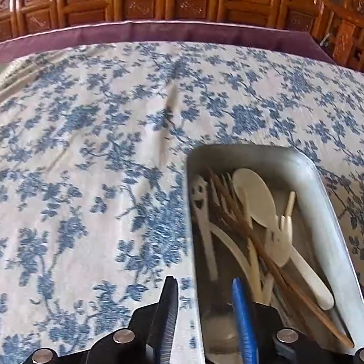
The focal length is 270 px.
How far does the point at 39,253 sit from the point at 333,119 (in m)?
0.441

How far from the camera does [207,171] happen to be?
0.255 m

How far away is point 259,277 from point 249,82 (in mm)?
345

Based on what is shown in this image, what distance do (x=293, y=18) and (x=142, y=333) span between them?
1315mm

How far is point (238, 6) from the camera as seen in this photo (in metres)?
0.987

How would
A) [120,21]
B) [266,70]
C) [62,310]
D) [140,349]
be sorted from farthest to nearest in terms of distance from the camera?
[120,21] > [266,70] > [62,310] > [140,349]

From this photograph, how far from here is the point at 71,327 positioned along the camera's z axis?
0.599 feet

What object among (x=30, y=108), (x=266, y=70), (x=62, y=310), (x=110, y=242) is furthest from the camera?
(x=266, y=70)

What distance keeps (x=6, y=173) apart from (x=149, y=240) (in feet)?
0.672

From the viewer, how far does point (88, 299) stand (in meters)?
0.200

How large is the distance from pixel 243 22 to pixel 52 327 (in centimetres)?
124.0

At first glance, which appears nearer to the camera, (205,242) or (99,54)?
(205,242)

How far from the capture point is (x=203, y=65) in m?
0.464

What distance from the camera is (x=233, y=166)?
26.0 cm

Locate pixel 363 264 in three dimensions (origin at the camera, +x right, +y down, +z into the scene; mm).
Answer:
(185, 80, 224)

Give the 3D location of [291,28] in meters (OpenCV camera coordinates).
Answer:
(0.472, -0.718, 1.031)

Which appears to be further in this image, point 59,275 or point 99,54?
point 99,54

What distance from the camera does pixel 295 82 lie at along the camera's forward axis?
0.456 m

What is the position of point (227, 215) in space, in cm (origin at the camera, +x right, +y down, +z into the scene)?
(4.0, 3.0, 24.2)

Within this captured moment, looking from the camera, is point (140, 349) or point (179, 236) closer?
point (140, 349)

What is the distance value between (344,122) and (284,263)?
0.993 ft

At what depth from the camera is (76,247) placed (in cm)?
22.9

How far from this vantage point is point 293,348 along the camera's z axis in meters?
0.064
